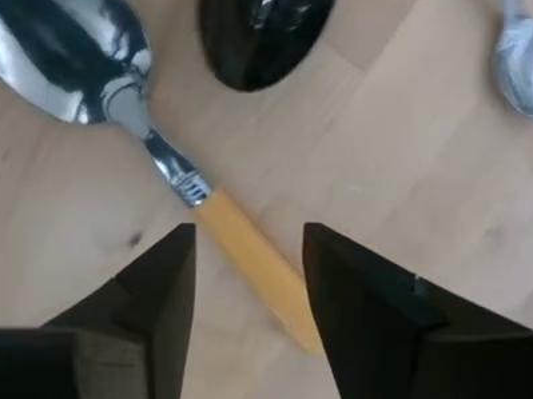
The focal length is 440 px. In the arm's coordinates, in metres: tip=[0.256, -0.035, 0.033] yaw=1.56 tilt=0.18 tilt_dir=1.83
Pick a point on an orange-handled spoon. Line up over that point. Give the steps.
Orange-handled spoon: at (64, 44)
Where the gripper would land: (216, 182)
Offset right in the image ~ -0.044 m
Offset up in the image ~ 0.047 m
Image right, in the arm's axes = (cos(yaw), sin(yaw)) = (cos(1.56), sin(1.56)) = (0.011, 1.000)
Image up, in the arm's axes = (-sin(yaw), cos(yaw)) = (-1.000, 0.011)
Move = offset right * image right + offset up * image up = -0.044 * (0.011, 1.000) + 0.047 * (-1.000, 0.011) = (-0.047, -0.043) m
New position = tip + move = (0.256, -0.035) + (-0.047, -0.043) = (0.209, -0.078) m
Length of the move = sqrt((-0.047)**2 + (-0.043)**2) = 0.064 m
Lined up to begin with (within 0.02 m)? 0.064 >= 0.02, so no
